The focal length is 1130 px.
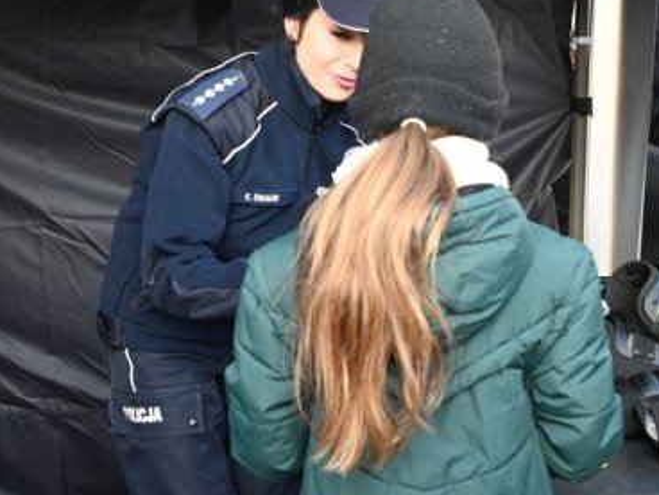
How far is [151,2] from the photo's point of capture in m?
3.73

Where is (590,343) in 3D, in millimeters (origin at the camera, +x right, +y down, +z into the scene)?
(389, 143, 1730)

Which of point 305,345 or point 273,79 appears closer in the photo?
point 305,345

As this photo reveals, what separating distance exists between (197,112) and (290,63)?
0.81 feet

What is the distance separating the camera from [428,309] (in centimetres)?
158

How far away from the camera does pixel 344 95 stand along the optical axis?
2.33 metres

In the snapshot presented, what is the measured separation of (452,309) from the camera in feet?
5.30

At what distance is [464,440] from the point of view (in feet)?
5.57

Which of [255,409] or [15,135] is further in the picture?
[15,135]

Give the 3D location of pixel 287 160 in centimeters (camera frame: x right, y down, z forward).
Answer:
(-9, -18, 233)

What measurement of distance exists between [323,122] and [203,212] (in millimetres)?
359

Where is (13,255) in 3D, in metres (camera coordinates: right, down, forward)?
(-1.07, 0.03, 3.77)

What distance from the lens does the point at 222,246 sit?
2.34 metres

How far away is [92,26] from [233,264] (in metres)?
1.77

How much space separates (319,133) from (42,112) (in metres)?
1.62

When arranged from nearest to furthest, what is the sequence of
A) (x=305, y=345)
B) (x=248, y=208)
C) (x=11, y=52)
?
(x=305, y=345), (x=248, y=208), (x=11, y=52)

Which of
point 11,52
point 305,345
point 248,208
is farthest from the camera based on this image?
point 11,52

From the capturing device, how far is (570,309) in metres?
1.71

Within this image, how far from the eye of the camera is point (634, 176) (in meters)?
4.21

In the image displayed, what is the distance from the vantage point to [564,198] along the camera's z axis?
4.33 meters

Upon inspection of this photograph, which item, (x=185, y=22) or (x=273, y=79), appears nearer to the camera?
(x=273, y=79)

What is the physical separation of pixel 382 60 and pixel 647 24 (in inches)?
101

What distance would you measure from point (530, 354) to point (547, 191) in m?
2.61
